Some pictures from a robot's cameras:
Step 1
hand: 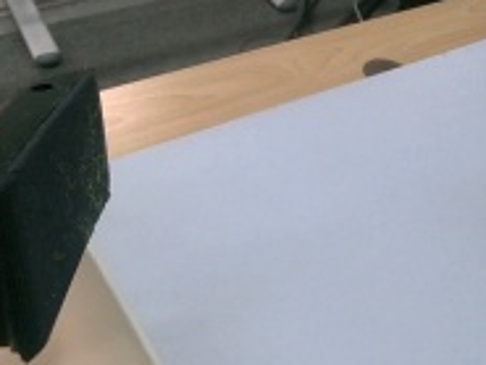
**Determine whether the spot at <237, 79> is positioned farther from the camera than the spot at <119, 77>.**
no

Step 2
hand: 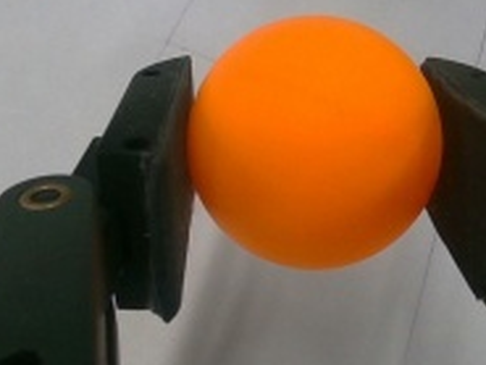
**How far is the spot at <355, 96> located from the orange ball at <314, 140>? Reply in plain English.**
About 0.3 inches apart.

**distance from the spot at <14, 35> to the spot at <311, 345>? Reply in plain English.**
They're about 4.7 inches apart.

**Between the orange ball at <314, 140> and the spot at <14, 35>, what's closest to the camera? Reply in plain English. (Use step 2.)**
The orange ball at <314, 140> is nearer the lens.

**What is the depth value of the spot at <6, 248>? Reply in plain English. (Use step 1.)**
It's roughly 3.0 inches from the lens.

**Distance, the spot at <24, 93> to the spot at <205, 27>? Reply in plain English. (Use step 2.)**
That's roughly 2.2 inches.

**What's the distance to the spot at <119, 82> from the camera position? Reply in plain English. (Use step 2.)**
Somewhere near 6.4 inches.

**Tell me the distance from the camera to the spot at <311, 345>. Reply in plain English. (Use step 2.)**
5.6 inches, roughly.

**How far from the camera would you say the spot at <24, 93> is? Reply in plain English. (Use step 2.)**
Its depth is about 6.3 inches.

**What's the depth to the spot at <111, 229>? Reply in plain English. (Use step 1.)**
Close to 14.5 inches.

